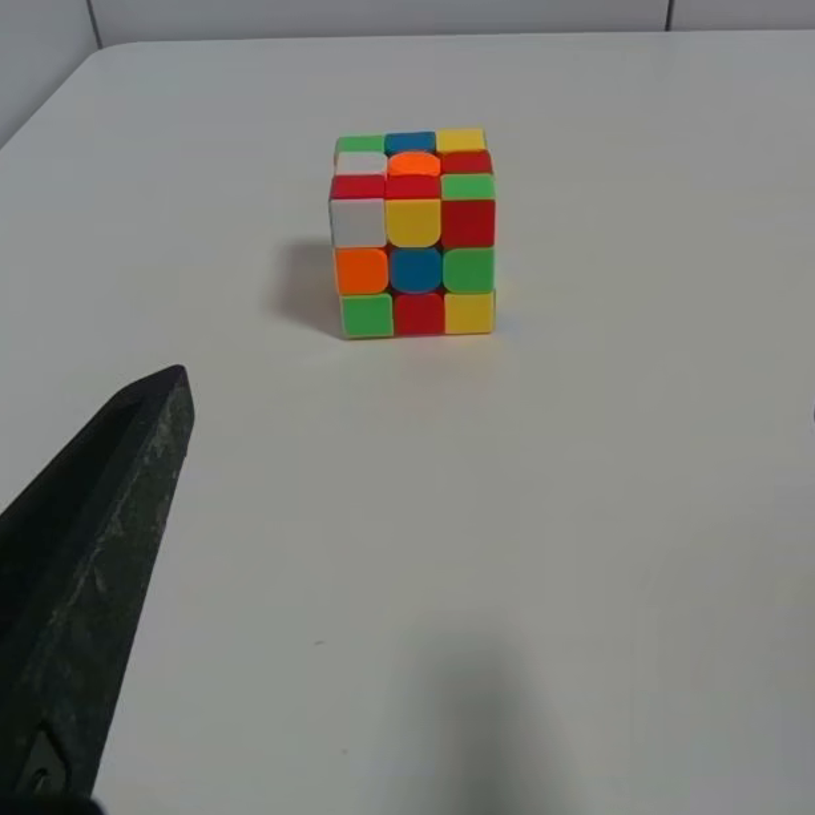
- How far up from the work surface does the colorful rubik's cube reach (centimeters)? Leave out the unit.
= 5.8
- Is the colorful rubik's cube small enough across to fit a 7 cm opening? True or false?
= True.
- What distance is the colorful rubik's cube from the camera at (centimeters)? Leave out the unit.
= 28.4
